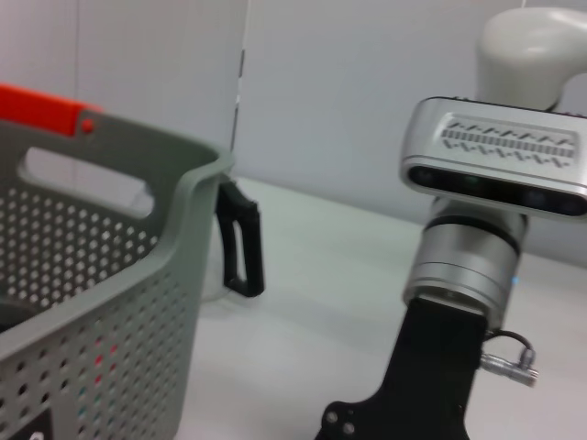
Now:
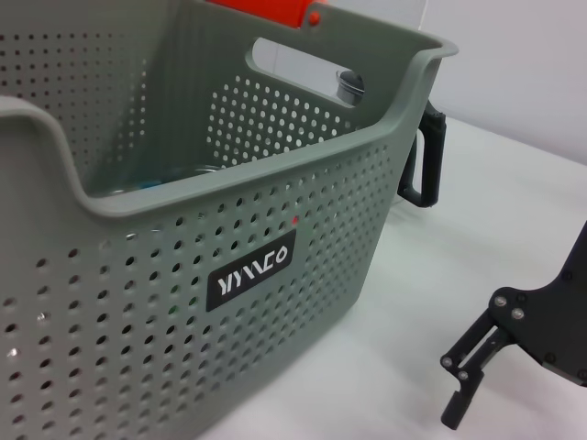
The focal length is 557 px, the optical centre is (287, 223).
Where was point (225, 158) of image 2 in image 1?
[11, 279]
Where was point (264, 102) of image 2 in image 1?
[47, 215]
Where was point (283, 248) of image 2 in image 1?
[36, 435]
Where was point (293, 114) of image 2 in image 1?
[82, 226]
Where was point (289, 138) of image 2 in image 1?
[81, 253]
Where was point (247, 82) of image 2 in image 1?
[23, 194]
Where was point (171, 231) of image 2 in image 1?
out of view
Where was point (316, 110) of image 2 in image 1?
[107, 221]
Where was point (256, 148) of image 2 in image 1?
[45, 266]
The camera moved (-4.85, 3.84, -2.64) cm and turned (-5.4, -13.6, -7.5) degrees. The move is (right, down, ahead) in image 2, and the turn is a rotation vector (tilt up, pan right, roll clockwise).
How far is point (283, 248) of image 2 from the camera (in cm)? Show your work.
Same point in image 1: (36, 435)
Lens distortion: small
Corrected for the turn = (36, 435) rotated by (5.4, 13.6, 7.5) degrees = (167, 341)
Parallax in x = 167 − 283 = -116 px
Pixels from centre = 167 − 287 = -120 px
Depth = (focal length × move right − pixels from centre × move ahead) ÷ parallax = (557 × (-4.85) − (-120) × (-2.64)) ÷ (-116) = (-2701.45 − 316.8) ÷ (-116) = -3018.25 ÷ (-116) = 26.0 cm
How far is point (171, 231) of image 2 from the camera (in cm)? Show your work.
Same point in image 1: out of view, so can't triangulate
Estimated depth ≈ 20.1 cm
